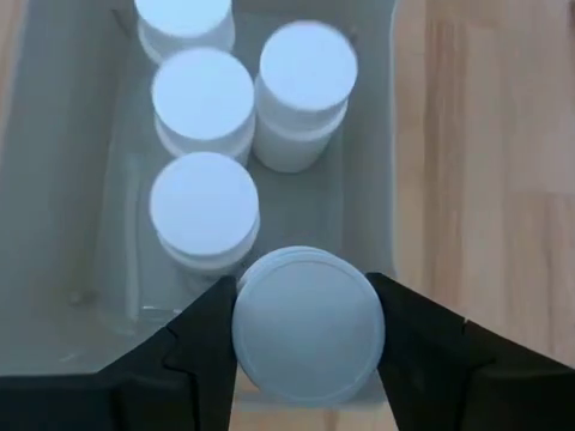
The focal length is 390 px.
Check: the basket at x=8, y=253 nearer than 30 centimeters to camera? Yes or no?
Yes.

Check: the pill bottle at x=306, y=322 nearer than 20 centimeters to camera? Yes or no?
Yes.

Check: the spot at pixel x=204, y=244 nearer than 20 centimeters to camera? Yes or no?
Yes.

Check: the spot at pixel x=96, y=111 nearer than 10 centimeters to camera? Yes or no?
No.

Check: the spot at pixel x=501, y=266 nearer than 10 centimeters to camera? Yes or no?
No.

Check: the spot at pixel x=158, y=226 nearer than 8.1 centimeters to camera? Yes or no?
No.

